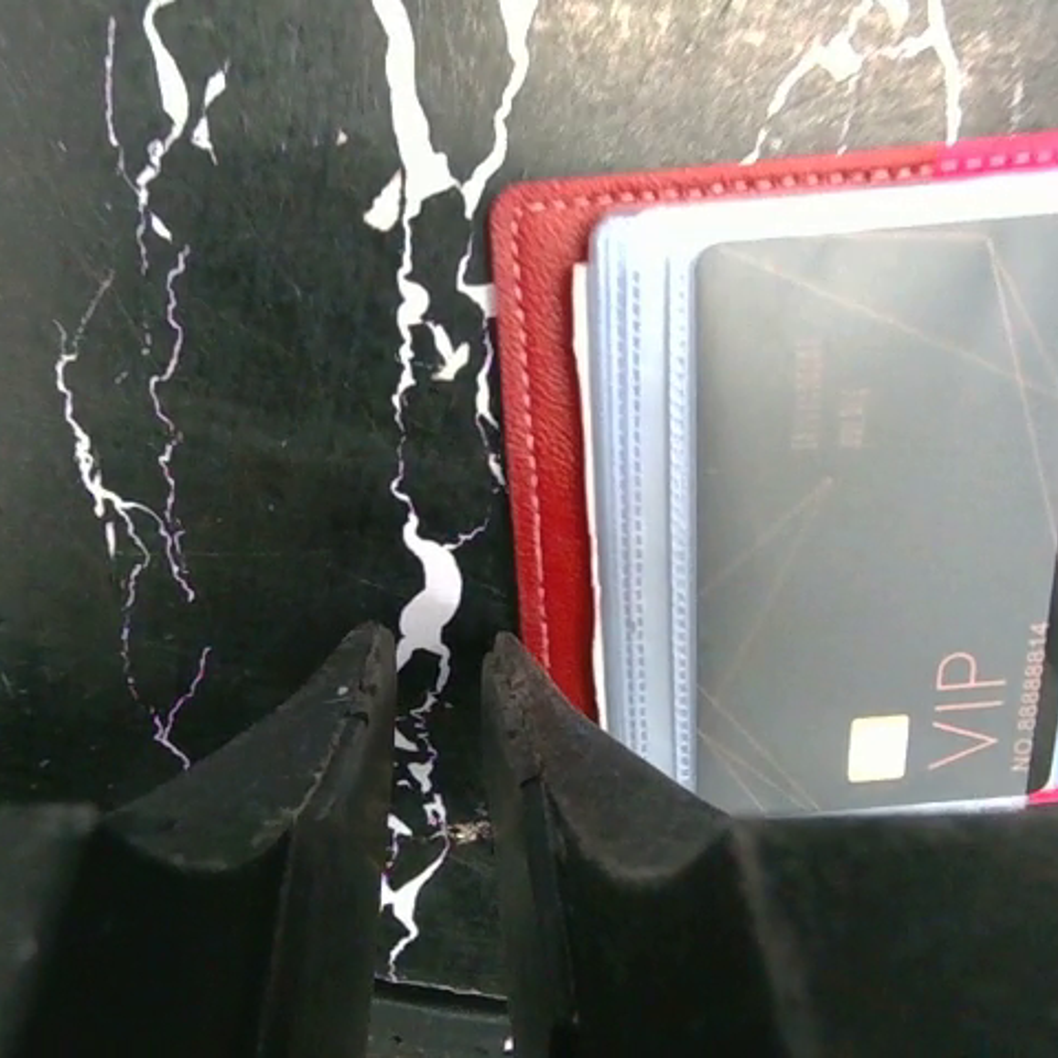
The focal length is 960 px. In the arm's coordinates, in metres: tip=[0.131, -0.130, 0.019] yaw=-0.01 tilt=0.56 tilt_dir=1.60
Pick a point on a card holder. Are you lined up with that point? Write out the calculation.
Card holder: pixel (541, 441)
Spot straight below the gripper: (433, 639)
Gap right in the picture ≈ 0.017 m
Gap up in the picture ≈ 0.033 m
Picture right, in the arm's axes = (cos(yaw), sin(yaw)) = (cos(-0.01), sin(-0.01)) = (1.000, -0.010)
Picture up, in the arm's axes = (-sin(yaw), cos(yaw)) = (0.010, 1.000)
Move = gap right * picture right + gap up * picture up = 0.017 * (1.000, -0.010) + 0.033 * (0.010, 1.000) = (0.017, 0.033) m
New position = tip + move = (0.131, -0.130) + (0.017, 0.033) = (0.148, -0.097) m
Length of the move = sqrt(0.017^2 + 0.033^2) = 0.037 m
Lined up (within 0.02 m)? 0.037 >= 0.02, so no
